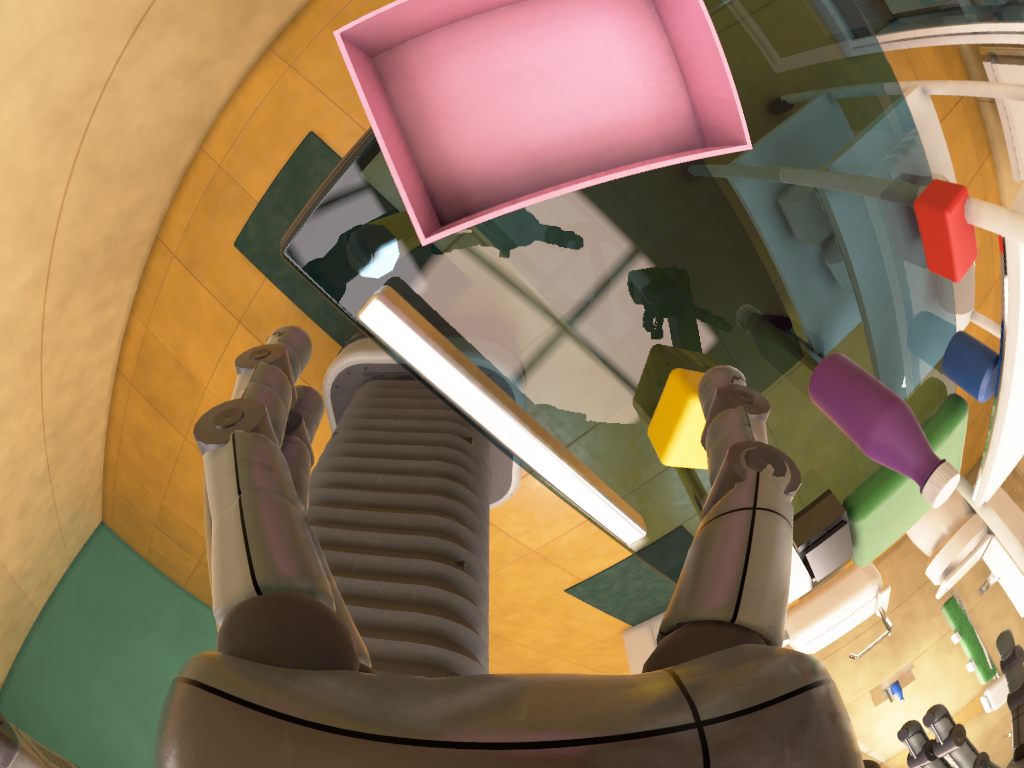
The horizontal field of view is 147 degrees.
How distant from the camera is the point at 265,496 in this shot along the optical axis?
0.170ft

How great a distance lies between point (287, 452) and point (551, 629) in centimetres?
223.1

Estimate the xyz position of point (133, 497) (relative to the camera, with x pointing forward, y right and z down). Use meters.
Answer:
(1.445, -2.121, 0.636)

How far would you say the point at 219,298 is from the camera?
97.4cm

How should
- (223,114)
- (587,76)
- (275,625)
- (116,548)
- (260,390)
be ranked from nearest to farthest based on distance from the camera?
1. (275,625)
2. (260,390)
3. (587,76)
4. (223,114)
5. (116,548)

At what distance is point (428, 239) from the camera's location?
0.661 feet

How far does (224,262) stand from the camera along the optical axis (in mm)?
922

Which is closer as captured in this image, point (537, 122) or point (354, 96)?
point (537, 122)

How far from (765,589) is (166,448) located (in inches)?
78.10

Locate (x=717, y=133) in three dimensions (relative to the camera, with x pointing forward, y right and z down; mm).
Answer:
(196, 132, -161)

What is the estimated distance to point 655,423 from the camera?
31.8 centimetres

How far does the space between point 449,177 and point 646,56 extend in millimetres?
161

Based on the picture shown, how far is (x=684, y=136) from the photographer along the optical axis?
0.219m

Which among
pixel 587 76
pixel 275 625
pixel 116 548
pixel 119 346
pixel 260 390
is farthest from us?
pixel 116 548

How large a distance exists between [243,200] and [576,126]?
1057mm

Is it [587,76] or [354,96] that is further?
[354,96]

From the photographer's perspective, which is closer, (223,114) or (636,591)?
(223,114)

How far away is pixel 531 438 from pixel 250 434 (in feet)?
0.828

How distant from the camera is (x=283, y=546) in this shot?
4.5 centimetres

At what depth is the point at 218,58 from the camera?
0.526 m

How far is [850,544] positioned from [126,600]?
345.9cm

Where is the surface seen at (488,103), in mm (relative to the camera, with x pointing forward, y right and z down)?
(211, -15, -180)

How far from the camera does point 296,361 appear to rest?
0.106m
